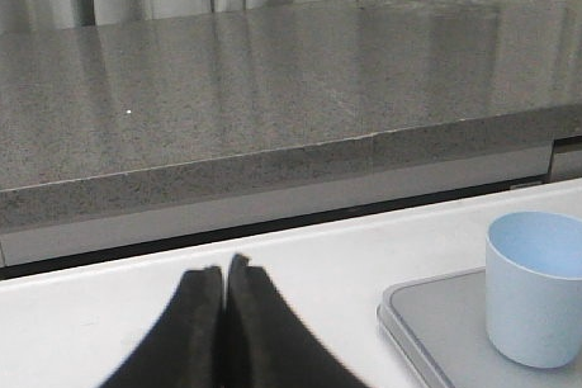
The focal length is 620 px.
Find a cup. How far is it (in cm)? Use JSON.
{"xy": [549, 261], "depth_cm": 42.2}
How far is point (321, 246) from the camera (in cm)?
61.5
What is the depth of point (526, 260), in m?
0.427
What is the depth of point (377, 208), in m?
0.673
